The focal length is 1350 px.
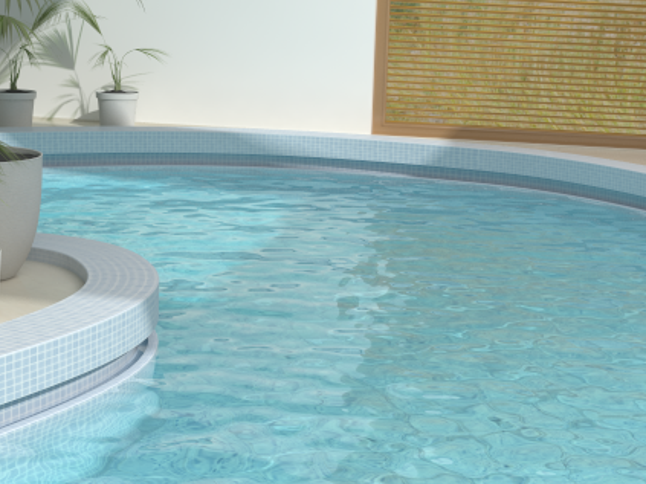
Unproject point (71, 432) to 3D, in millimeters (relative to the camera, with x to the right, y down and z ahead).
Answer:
(-1028, 785, 5775)

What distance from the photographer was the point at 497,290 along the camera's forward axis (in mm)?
8424

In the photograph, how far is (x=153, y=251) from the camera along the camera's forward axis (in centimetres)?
930

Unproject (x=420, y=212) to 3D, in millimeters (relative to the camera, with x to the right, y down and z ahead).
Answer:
(798, -236, 11024)

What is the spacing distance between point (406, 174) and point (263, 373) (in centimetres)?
653

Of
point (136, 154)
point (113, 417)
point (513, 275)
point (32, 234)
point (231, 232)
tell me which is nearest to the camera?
point (113, 417)

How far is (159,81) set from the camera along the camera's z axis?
13.9 m

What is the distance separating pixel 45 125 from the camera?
536 inches

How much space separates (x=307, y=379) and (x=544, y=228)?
4.44 metres

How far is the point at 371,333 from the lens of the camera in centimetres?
738

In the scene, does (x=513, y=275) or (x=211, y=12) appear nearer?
(x=513, y=275)

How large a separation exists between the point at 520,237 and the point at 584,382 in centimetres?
364

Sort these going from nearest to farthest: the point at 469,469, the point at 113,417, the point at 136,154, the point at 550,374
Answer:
1. the point at 469,469
2. the point at 113,417
3. the point at 550,374
4. the point at 136,154

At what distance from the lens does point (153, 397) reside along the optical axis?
6240mm

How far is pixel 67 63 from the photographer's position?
14.0 metres

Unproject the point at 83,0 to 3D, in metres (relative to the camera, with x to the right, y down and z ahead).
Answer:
(-2.34, -2.38, 13.62)

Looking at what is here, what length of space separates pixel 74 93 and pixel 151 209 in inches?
145

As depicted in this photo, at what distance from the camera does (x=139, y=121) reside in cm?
1401

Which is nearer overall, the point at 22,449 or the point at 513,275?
the point at 22,449

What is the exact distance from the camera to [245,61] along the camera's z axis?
1373 cm

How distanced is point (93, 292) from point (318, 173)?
6.35 m

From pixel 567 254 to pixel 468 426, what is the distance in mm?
3896

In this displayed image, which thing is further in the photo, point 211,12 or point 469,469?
point 211,12
